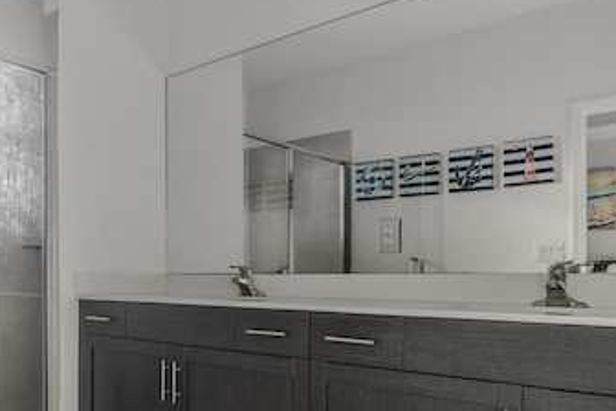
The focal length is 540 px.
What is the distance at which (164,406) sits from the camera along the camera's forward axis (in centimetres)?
204

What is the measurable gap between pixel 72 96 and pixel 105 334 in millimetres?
1142

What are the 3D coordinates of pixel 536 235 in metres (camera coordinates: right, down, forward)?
(0.76, 0.12, 1.93)

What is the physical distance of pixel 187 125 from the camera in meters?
2.95

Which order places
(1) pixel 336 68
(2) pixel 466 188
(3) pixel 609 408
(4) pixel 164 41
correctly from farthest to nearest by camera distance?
1. (4) pixel 164 41
2. (1) pixel 336 68
3. (2) pixel 466 188
4. (3) pixel 609 408

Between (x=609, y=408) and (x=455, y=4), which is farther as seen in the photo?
(x=455, y=4)

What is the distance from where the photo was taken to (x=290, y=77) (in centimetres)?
261

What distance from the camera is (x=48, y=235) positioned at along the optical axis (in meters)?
2.49

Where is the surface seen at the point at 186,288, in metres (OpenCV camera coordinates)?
(-0.66, 0.45, 2.83)

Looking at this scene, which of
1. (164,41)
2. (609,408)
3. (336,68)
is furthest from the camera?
(164,41)

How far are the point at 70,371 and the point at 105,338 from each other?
0.30m

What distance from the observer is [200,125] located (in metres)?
2.90

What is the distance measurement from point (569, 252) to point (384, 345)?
0.73 m

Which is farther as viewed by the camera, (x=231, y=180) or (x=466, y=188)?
(x=231, y=180)

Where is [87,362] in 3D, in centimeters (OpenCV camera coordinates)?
(-103, 73, 236)

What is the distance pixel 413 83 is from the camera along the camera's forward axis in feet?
7.44

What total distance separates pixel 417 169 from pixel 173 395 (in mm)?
1303

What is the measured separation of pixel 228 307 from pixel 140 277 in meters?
1.05

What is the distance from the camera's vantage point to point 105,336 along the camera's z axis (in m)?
2.30

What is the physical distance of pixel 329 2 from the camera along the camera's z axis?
2524 millimetres

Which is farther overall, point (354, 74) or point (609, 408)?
point (354, 74)

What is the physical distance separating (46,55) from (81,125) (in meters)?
0.41

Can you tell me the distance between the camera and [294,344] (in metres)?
1.74
